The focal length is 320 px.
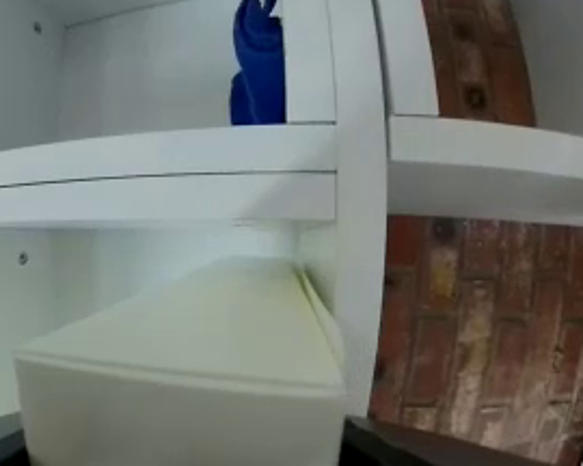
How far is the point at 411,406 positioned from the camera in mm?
418

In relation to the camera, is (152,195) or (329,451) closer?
(329,451)

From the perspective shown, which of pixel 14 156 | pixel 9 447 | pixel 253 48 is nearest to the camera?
pixel 9 447

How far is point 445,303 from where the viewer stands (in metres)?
0.421

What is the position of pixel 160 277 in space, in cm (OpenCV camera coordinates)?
(-14.5, 5.0, 34.5)

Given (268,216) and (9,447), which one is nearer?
(9,447)

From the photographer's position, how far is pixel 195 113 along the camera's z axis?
0.347 metres

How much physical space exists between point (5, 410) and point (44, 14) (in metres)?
0.497

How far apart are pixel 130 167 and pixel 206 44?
0.317 meters

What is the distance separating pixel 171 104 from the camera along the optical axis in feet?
1.139

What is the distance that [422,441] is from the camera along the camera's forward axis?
0.090 metres

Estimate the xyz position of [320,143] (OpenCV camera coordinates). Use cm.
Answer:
(1.0, -2.8, 10.5)

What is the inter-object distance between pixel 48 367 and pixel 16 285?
1.072 feet

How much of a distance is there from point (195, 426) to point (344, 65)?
0.369 feet

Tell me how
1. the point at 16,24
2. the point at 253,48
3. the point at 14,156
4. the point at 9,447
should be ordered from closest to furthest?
1. the point at 9,447
2. the point at 14,156
3. the point at 253,48
4. the point at 16,24

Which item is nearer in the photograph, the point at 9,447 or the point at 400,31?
the point at 9,447

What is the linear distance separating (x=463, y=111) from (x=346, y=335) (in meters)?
0.436

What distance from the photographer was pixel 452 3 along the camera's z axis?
43.4 cm

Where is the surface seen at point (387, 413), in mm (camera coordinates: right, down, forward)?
(140, 237, 417)

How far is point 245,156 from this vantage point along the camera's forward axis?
0.105m

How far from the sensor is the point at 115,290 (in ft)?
1.126

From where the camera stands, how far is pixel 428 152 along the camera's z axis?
108 millimetres

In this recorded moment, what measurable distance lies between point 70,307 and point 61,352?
0.365 meters
